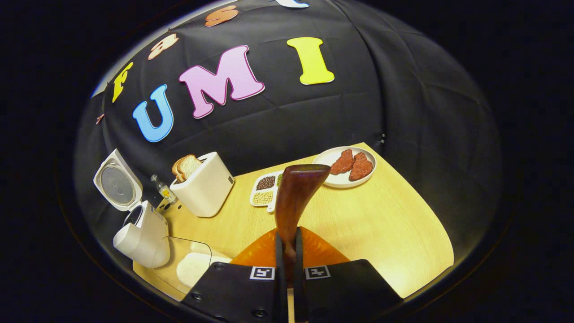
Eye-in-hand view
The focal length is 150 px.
how far away is pixel (391, 123) from the camera in this shot
Measure in mm. Format: JSON
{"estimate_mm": 584}
Distance of pixel (352, 89) from the lens in mm? Format: JSON
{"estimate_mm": 530}
Please tell me the depth of the divided dish at (265, 190) as seen from the camera. Measure in mm. Format: JSON
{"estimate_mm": 433}
If I'm looking through this camera, how far away is the plate at (343, 177) in mm? Format: JSON
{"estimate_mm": 377}
Is the toaster at (204, 188) less than 200 mm from the camera? Format: JSON
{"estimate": false}
how far is the divided dish at (265, 190) from the toaster at (204, 188) in real life
Measure in mm. Format: JSON
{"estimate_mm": 198}
Is the separation between pixel (384, 199) and the camera under 120 mm? Format: JSON
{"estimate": false}
Along the optical axis, what's the offset from pixel (235, 263) to pixel (200, 159) in mm? Format: JSON
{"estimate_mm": 406}
